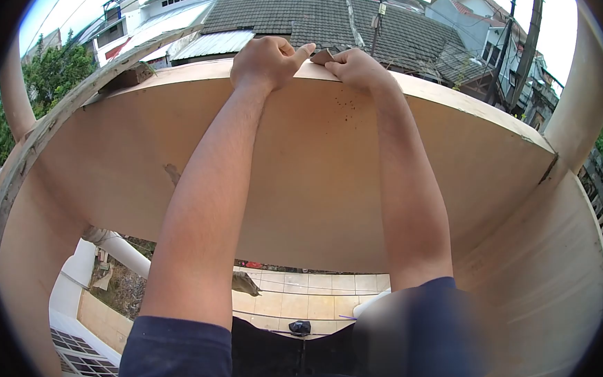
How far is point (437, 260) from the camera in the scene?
0.709ft

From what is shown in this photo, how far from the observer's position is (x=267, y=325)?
2.52m

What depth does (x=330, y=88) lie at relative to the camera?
32.3cm

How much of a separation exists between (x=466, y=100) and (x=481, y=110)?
4.7cm

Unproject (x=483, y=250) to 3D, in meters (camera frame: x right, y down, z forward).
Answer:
(0.897, 0.316, 0.724)

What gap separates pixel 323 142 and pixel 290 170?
0.396ft

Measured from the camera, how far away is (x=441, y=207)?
9.00 inches

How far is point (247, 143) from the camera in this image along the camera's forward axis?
9.27 inches

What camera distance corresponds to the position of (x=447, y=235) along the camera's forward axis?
8.82 inches

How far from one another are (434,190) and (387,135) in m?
0.10

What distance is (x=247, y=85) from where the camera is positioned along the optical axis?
0.26 metres

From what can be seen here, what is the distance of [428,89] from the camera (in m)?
0.35

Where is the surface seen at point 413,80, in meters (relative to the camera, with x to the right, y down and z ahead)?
(0.245, -0.235, 0.372)

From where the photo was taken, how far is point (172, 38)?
1.493ft

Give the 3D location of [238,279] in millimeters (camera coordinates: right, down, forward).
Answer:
(-468, 679, 1428)
